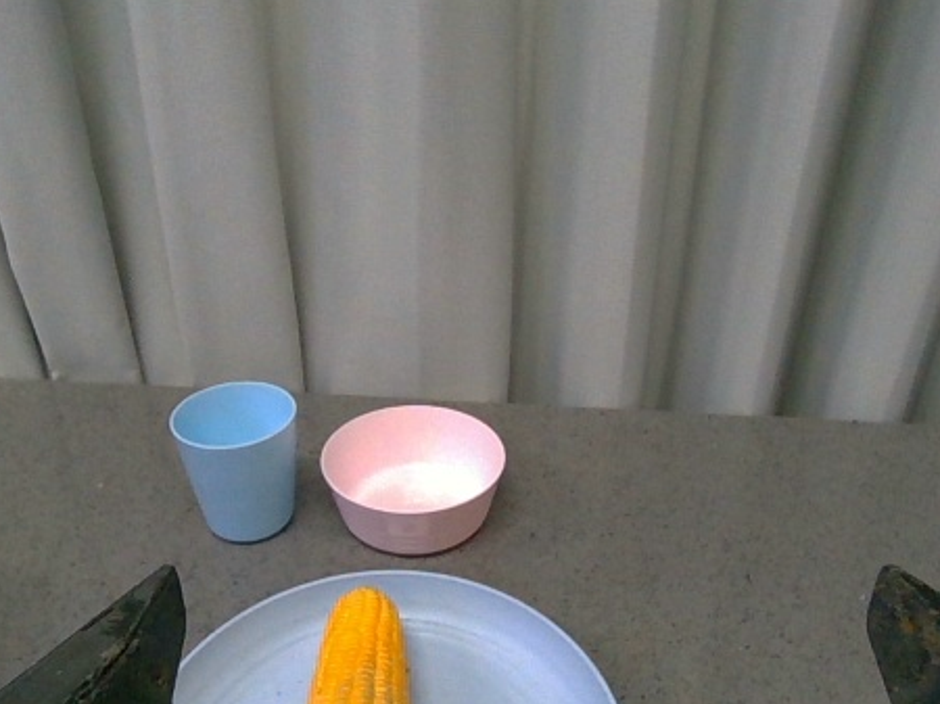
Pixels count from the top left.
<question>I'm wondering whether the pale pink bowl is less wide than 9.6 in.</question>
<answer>Yes</answer>
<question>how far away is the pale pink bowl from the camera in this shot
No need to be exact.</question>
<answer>23 in</answer>
